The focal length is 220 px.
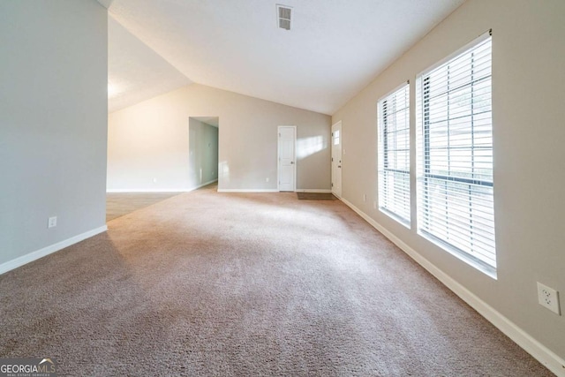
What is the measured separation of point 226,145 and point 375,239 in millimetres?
5199

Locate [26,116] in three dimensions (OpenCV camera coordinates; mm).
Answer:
(-2367, -662, 2049)

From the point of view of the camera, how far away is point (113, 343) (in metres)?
1.14

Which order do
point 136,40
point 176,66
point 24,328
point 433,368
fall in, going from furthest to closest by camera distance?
point 176,66 > point 136,40 > point 24,328 > point 433,368

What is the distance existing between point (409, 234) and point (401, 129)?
1.20 m

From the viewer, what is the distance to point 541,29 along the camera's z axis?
1087 millimetres

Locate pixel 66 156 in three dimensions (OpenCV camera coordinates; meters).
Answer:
(-2.39, -0.35, 2.45)

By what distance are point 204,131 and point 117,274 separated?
6737mm

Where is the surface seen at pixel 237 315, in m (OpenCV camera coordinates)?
(-0.28, 0.79, 1.37)

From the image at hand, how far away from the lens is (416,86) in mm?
2215

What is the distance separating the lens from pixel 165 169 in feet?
22.2

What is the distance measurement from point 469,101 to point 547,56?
517 millimetres

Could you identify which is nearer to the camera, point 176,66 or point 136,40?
point 136,40

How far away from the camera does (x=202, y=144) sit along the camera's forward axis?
7766 millimetres

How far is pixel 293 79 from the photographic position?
4.30 metres

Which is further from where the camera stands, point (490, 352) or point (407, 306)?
point (407, 306)

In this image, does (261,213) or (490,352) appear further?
(261,213)

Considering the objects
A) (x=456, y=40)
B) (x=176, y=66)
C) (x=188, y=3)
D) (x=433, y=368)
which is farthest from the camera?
(x=176, y=66)

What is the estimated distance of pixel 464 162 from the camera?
5.32 feet

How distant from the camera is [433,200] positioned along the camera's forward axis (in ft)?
6.60

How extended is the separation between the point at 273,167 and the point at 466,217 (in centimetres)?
544

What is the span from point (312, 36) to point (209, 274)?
2815 millimetres

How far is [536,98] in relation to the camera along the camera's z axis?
1111mm
